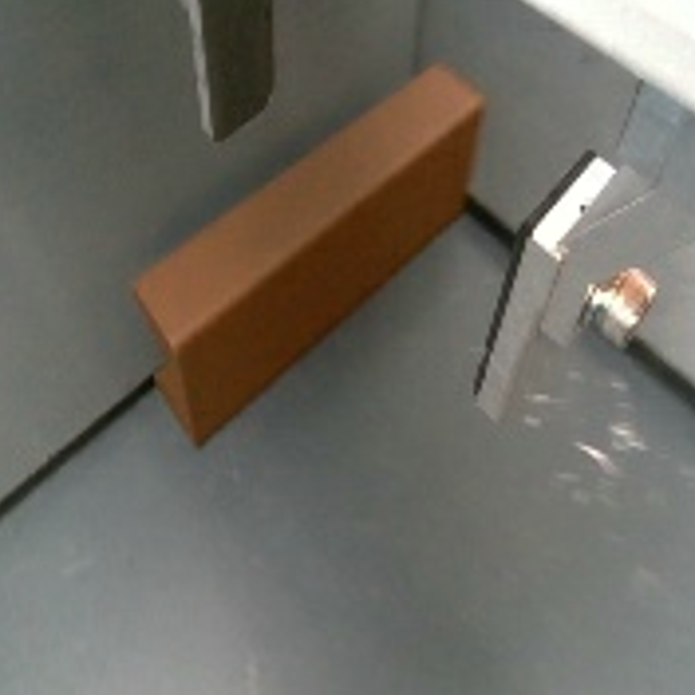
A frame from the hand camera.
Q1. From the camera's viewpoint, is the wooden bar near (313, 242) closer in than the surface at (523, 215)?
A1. yes

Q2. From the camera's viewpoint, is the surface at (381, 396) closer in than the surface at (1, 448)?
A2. no

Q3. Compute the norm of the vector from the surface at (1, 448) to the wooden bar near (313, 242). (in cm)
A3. approx 11.9 cm

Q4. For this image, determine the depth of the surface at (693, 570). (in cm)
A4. 21.8 cm or so.

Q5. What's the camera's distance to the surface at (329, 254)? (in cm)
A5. Its depth is about 22.9 cm.

